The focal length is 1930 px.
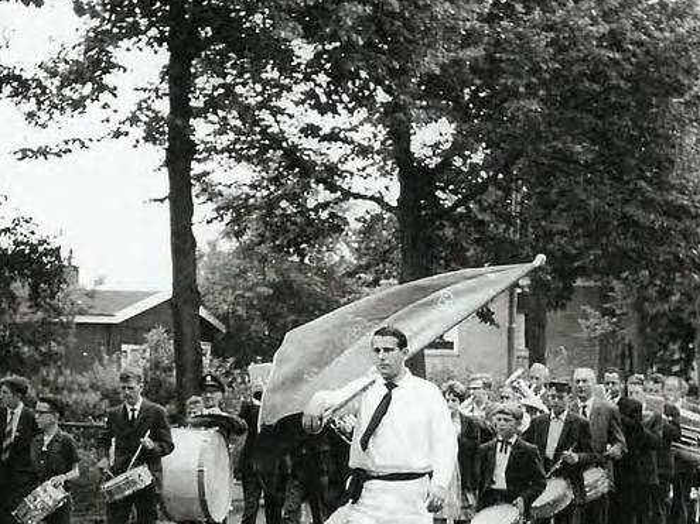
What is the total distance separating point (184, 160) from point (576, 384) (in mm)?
10320

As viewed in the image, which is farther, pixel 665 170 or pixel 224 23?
pixel 665 170

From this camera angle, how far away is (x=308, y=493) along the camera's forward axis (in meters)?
20.7

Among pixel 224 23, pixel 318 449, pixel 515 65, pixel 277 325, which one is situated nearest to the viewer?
pixel 318 449

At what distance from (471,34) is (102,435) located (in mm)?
10932

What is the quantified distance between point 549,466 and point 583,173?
2143cm

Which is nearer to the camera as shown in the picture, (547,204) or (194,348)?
(194,348)

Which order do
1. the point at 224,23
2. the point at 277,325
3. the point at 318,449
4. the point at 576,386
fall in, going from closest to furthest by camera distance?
the point at 576,386, the point at 318,449, the point at 224,23, the point at 277,325

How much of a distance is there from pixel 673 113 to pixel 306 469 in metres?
17.7

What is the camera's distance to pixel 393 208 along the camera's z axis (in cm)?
3782

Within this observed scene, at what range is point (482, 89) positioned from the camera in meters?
35.3

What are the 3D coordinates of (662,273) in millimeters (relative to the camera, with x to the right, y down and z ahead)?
(6105, 221, 37792)

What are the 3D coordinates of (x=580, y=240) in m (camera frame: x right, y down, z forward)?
(4.47, -0.41, 37.46)

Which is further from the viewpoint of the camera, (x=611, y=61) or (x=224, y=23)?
(x=611, y=61)

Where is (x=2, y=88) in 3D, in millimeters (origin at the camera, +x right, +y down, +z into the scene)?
(-4819, -2410, 26683)

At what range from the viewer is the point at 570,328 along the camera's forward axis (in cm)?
7950

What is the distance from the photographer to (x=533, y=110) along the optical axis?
33774 millimetres

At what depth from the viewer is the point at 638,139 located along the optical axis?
36.5 meters

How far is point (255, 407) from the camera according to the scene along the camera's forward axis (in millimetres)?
20062

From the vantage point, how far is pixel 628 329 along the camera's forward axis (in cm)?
5814

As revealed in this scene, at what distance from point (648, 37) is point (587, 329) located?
3332 centimetres

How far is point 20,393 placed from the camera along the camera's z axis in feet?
52.8

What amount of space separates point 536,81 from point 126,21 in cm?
1134
